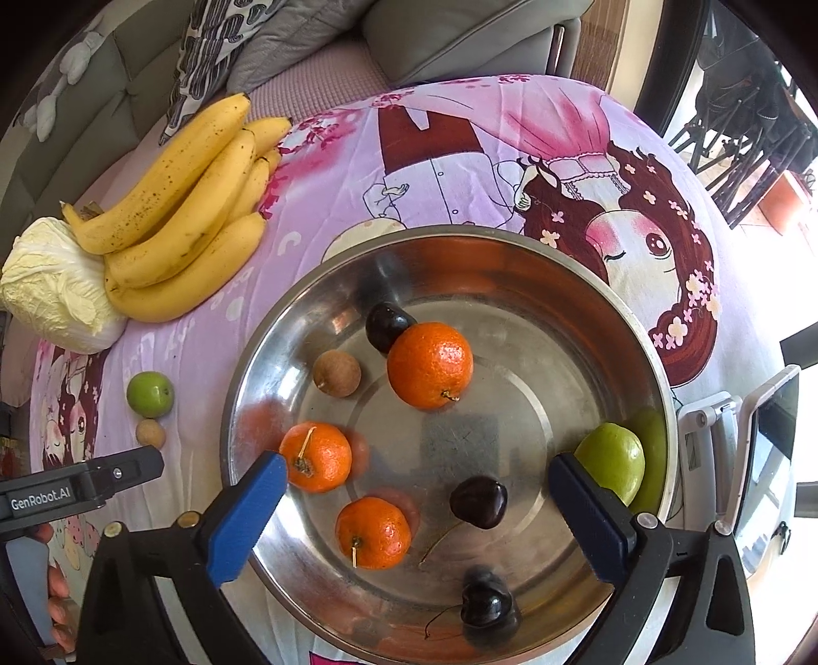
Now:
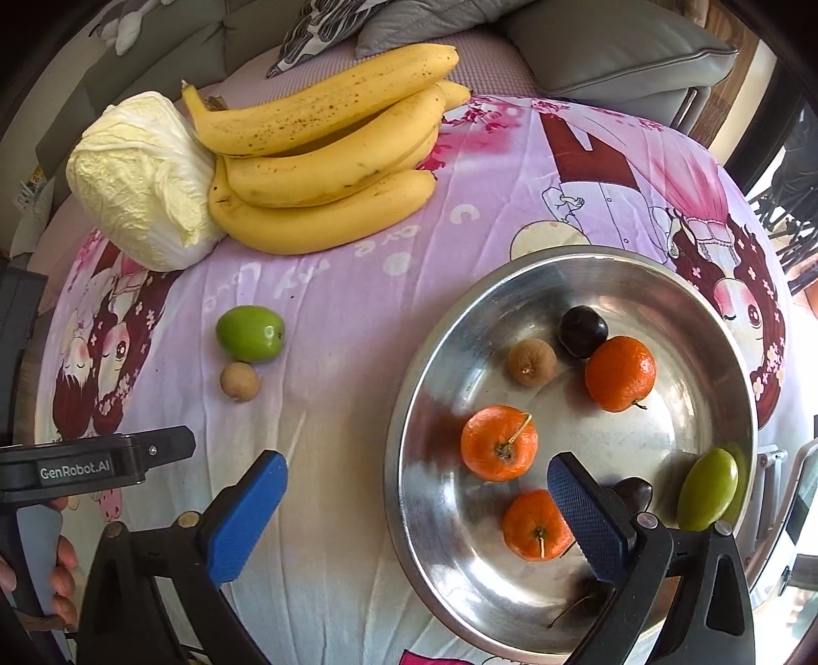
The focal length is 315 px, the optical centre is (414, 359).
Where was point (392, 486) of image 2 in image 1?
hidden
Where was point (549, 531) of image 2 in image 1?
[367, 540]
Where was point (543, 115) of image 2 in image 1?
[382, 110]
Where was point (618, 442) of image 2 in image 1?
[463, 436]
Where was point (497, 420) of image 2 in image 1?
[292, 437]
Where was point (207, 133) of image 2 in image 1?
[84, 242]
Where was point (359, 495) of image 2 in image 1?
hidden
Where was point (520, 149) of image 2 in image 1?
[349, 155]
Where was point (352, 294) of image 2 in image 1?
[209, 345]
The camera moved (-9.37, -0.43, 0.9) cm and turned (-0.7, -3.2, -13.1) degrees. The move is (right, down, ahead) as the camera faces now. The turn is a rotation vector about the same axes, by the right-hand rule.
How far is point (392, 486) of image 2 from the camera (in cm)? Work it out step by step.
In image 1: hidden, so can't triangulate
Depth ~ 12.9 cm
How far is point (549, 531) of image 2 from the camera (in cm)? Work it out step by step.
In image 1: (367, 540)
Lens distortion: too large to triangulate
Depth ~ 11.8 cm
